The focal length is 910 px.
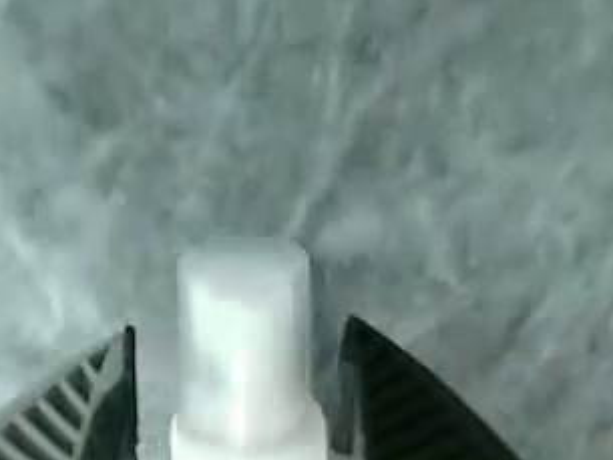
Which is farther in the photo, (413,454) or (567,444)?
(567,444)

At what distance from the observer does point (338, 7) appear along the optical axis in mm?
113

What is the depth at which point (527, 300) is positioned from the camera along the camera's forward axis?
131 millimetres

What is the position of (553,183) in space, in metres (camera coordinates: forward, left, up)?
(0.124, -0.033, 0.006)

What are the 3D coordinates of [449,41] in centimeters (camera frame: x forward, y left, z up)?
(11.5, -1.8, 2.3)

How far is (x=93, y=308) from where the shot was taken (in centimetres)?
12.7

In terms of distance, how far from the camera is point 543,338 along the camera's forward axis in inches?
5.29

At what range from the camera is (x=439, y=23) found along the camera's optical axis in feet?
0.376

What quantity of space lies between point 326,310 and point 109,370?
0.033m

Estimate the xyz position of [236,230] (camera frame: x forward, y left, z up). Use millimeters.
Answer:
(123, 10, 0)

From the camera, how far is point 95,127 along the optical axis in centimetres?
11.6

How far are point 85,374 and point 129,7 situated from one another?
4.6cm

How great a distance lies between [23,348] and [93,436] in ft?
0.103

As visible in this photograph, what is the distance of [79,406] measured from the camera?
4.21 inches

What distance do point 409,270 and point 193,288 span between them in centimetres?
3.2

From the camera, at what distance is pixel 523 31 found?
0.378ft

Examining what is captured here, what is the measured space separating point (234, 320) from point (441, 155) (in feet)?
0.115

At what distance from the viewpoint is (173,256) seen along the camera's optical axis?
0.124m
